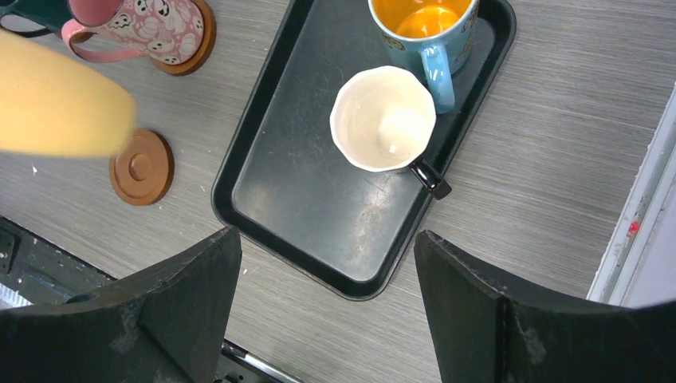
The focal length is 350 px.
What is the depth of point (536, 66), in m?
0.339
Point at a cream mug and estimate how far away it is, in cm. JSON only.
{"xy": [383, 115], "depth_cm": 36.6}
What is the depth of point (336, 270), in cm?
40.4
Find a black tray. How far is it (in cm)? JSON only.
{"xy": [329, 213], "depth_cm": 40.7}
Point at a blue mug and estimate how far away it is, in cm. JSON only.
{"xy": [428, 48], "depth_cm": 26.8}
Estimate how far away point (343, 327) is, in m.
0.402
